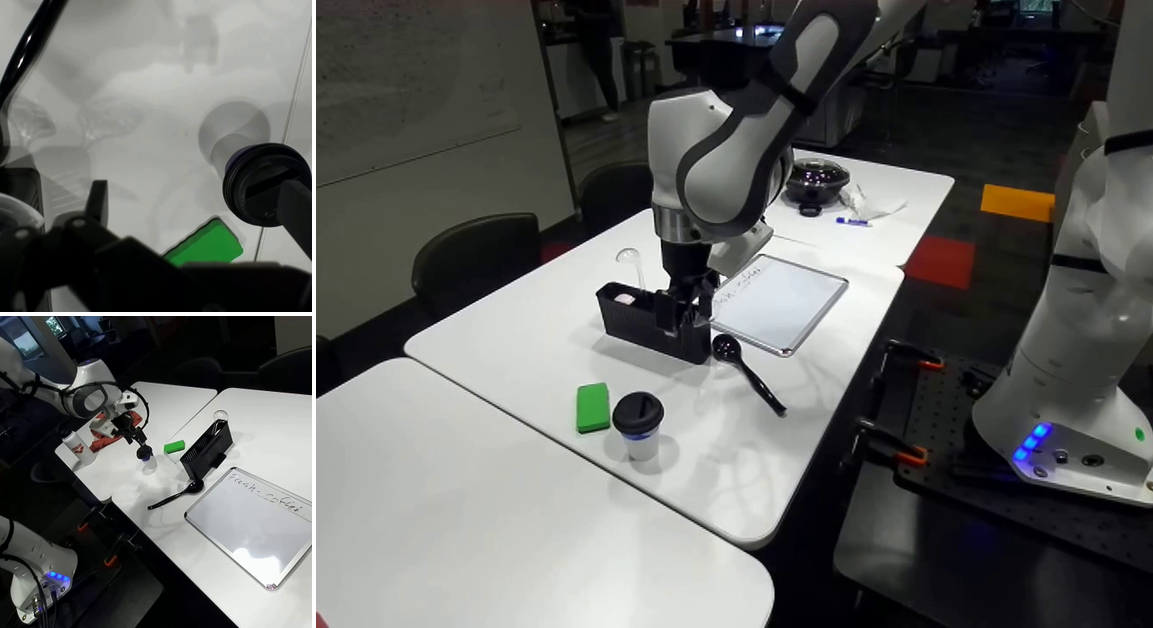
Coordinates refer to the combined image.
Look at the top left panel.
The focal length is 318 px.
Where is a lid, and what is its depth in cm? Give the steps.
Location: (254, 186)
Edges: (235, 215), (293, 148)
Apparent size = √((293 - 235)² + (215 - 148)²) = 89 px
Real size ≈ 7.6 cm
Distance from the camera = focal length × real size / apparent size = 318 × 7.6 / 89 = 27.2 cm
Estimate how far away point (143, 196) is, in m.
0.387
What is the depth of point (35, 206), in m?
0.343
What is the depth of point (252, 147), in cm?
27.8
